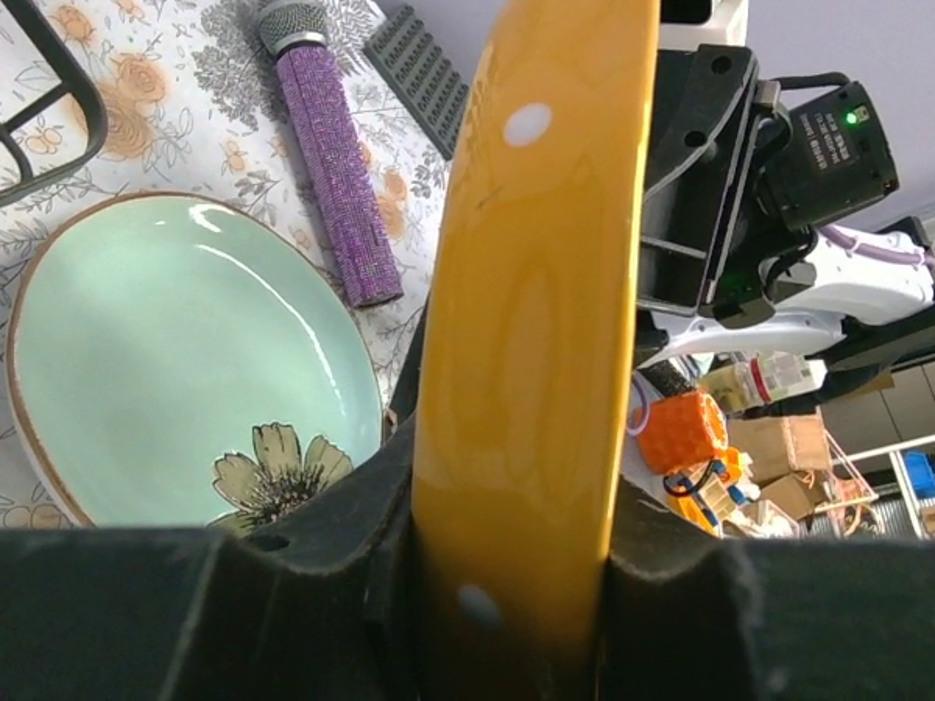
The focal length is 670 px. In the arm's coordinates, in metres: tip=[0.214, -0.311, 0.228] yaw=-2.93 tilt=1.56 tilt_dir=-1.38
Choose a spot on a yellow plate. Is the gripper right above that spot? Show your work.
Yellow plate: pixel (533, 296)
Going straight down, the gripper lands at: (39, 598)
Error right in the picture ≈ -0.054 m, after correcting for the viewing angle (in raw pixels, the point is right of the landing spot)
Error up in the picture ≈ -0.027 m, after correcting for the viewing angle (in raw pixels, the point is above the landing spot)
Picture right, in the arm's axes = (cos(yaw), sin(yaw)) = (cos(-2.93), sin(-2.93)) = (-0.978, -0.210)
Picture up, in the arm's axes = (-sin(yaw), cos(yaw)) = (0.210, -0.978)
Move = error right · picture right + error up · picture up = -0.054 · (-0.978, -0.210) + (-0.027) · (0.210, -0.978) = (0.047, 0.038) m
Goal = tip + move = (0.214, -0.311) + (0.047, 0.038) = (0.261, -0.273) m
Length of the move = √(0.047² + 0.038²) = 0.060 m
Lined up (within 0.02 m)? 0.060 ≥ 0.02, so no
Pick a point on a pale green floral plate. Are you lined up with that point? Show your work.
Pale green floral plate: pixel (189, 362)
Going straight down, the gripper lands at: (39, 598)
Error right in the picture ≈ 0.018 m
Error up in the picture ≈ 0.116 m
Picture right, in the arm's axes = (cos(yaw), sin(yaw)) = (cos(-2.93), sin(-2.93)) = (-0.978, -0.210)
Picture up, in the arm's axes = (-sin(yaw), cos(yaw)) = (0.210, -0.978)
Move = error right · picture right + error up · picture up = 0.018 · (-0.978, -0.210) + 0.116 · (0.210, -0.978) = (0.007, -0.117) m
Goal = tip + move = (0.214, -0.311) + (0.007, -0.117) = (0.221, -0.428) m
Length of the move = √(0.007² + (-0.117)²) = 0.117 m
Lined up (within 0.02 m)? 0.117 ≥ 0.02, so no
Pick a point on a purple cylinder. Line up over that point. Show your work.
Purple cylinder: pixel (307, 69)
Going straight down, the gripper lands at: (39, 598)
Error right in the picture ≈ 0.014 m
Error up in the picture ≈ 0.353 m
Picture right, in the arm's axes = (cos(yaw), sin(yaw)) = (cos(-2.93), sin(-2.93)) = (-0.978, -0.210)
Picture up, in the arm's axes = (-sin(yaw), cos(yaw)) = (0.210, -0.978)
Move = error right · picture right + error up · picture up = 0.014 · (-0.978, -0.210) + 0.353 · (0.210, -0.978) = (0.060, -0.348) m
Goal = tip + move = (0.214, -0.311) + (0.060, -0.348) = (0.274, -0.659) m
Length of the move = √(0.060² + (-0.348)²) = 0.353 m
Lined up before moving (within 0.02 m)? 0.353 ≥ 0.02, so no
